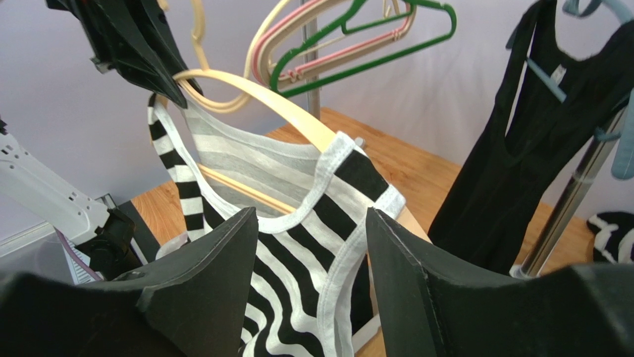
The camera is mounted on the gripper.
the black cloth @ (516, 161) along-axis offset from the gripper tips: 0.176m
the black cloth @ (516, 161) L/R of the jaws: right
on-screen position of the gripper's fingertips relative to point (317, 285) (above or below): above
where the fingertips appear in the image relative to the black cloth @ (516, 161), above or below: below
